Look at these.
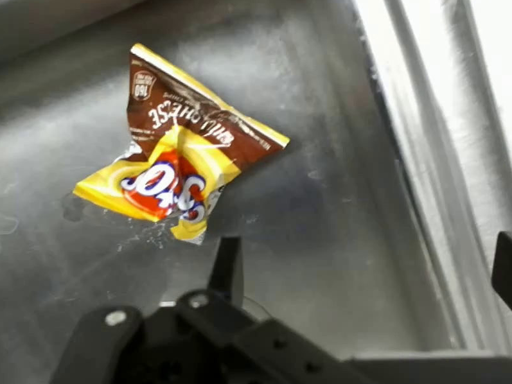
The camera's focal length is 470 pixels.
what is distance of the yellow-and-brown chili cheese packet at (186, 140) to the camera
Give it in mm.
332 mm
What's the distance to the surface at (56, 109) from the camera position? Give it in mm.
364 mm
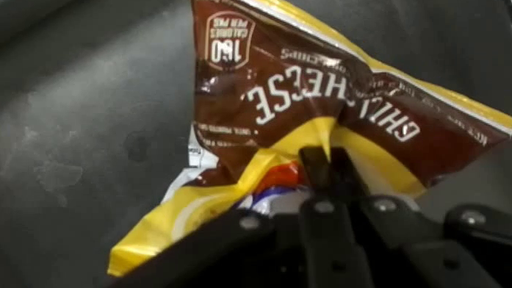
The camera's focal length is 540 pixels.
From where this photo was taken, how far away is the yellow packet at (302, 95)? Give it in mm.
165 mm
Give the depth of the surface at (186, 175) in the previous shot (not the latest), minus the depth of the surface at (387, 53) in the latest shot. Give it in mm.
-55 mm
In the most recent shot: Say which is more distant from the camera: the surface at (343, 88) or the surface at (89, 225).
the surface at (89, 225)
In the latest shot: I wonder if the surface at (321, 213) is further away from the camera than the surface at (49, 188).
no
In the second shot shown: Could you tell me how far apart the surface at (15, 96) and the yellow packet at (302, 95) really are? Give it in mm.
294 mm
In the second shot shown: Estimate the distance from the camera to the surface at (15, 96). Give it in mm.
386 mm
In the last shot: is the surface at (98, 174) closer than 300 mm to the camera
no
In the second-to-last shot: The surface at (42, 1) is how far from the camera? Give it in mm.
251 mm
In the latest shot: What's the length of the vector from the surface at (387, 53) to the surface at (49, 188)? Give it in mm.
274 mm
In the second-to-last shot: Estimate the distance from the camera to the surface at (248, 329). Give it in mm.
96 mm
